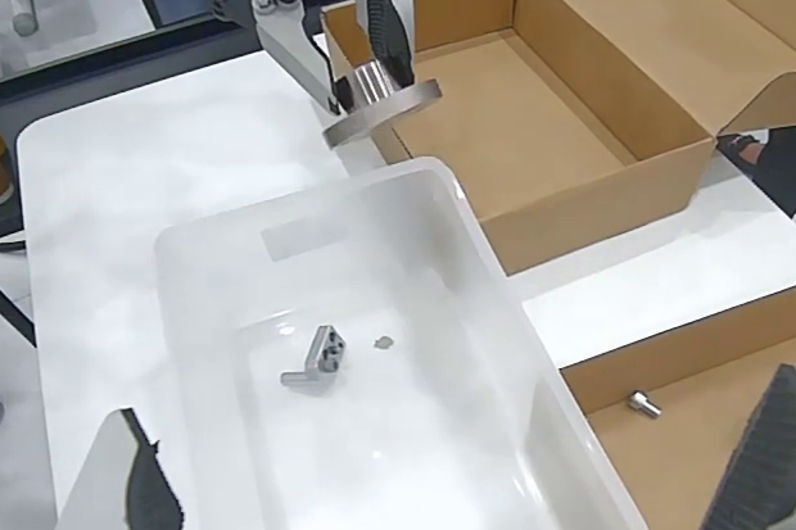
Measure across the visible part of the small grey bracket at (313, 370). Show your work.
Physical span ≈ 4.6 cm
Edges: (299, 389), (339, 336)
Apparent span = √((339 - 299)² + (389 - 336)²) = 66 px
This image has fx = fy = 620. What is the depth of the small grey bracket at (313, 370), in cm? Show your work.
Depth = focal length × physical span / apparent span = 620 × 4.6 / 66 = 43.2 cm
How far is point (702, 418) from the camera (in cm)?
42.2
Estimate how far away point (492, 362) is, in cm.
43.0
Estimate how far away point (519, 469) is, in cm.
40.0
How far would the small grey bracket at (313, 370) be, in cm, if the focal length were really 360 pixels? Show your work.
Depth = focal length × physical span / apparent span = 360 × 4.6 / 66 = 25.1 cm
